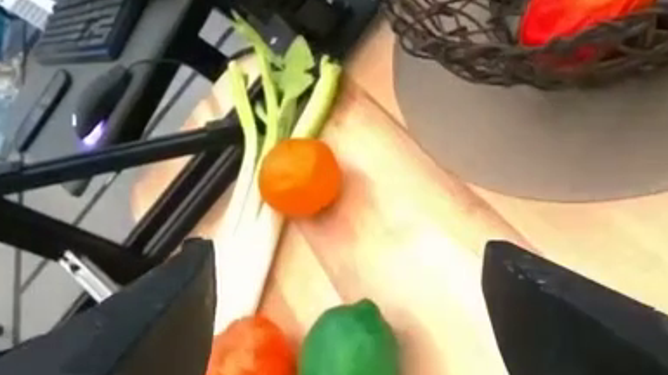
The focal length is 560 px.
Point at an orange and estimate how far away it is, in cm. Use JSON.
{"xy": [299, 171], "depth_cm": 49.1}
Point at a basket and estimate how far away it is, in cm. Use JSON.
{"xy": [453, 11], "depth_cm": 49.8}
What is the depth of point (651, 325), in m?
0.070
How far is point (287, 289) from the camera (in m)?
0.515
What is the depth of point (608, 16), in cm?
31.4
